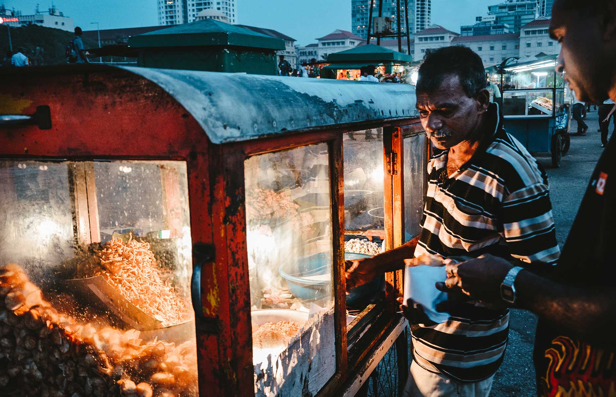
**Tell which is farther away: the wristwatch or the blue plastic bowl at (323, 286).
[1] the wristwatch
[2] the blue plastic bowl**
2

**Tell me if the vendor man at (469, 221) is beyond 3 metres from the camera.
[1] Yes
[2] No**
2

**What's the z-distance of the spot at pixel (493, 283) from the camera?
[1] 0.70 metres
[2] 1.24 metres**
2

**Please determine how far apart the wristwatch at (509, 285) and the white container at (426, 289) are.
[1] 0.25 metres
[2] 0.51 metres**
1

